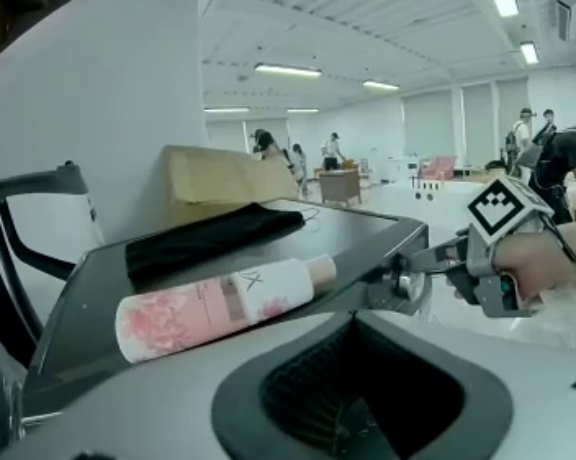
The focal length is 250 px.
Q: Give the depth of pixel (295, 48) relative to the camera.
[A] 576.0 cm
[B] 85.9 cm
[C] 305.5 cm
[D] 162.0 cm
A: C
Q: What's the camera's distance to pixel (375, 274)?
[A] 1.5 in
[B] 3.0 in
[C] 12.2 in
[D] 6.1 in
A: C
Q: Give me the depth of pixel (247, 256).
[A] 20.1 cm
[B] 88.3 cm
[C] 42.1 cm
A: C
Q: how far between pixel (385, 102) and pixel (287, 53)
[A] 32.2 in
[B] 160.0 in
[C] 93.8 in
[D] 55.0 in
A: C
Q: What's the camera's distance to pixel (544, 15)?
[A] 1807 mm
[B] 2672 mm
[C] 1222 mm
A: C
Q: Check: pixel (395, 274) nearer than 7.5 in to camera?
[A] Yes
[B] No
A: B
